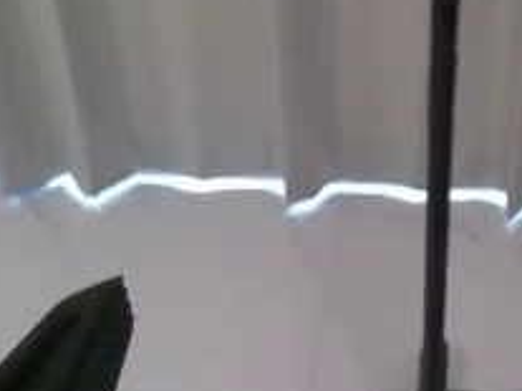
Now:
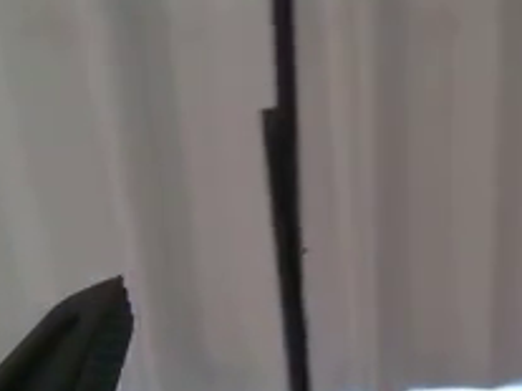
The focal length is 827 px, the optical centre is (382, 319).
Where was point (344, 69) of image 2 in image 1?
out of view
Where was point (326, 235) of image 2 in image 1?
[480, 3]
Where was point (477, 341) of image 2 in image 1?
out of view
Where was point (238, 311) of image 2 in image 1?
[374, 82]
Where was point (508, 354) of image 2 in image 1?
out of view
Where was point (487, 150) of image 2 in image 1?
out of view
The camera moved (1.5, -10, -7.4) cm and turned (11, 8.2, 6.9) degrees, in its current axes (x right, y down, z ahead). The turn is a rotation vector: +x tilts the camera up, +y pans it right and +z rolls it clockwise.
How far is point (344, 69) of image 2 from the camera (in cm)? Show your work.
In image 1: out of view, so can't triangulate
Depth ≈ 135.9 cm
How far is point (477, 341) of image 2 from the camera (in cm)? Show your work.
In image 1: out of view, so can't triangulate
Depth ≈ 160.0 cm
